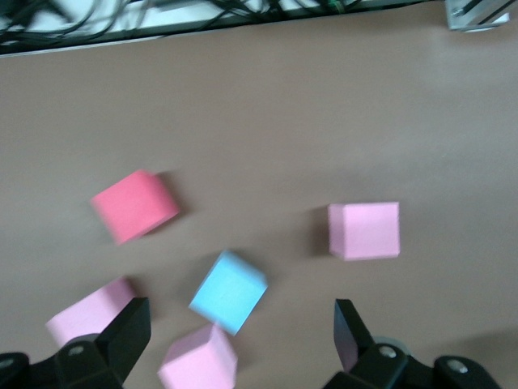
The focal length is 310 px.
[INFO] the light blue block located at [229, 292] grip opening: 6.2 cm
